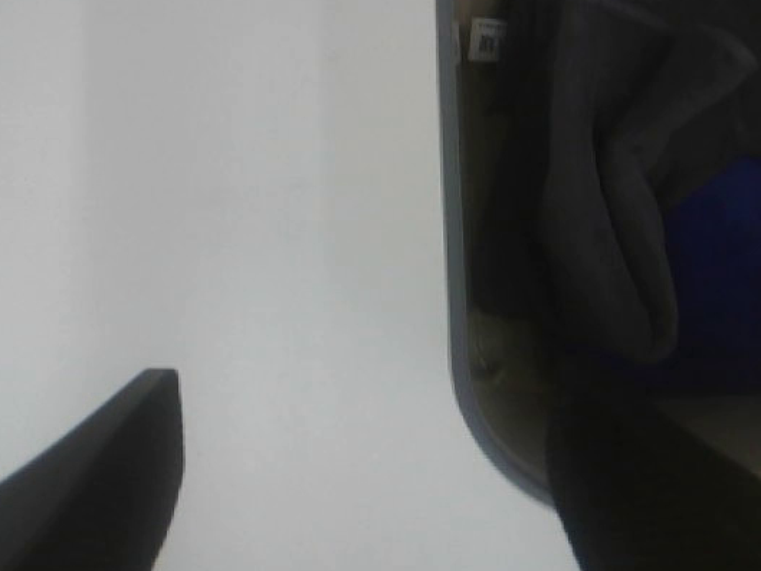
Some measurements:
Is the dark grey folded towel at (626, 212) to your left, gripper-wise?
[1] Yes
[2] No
2
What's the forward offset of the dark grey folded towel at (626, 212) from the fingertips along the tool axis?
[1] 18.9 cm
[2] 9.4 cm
1
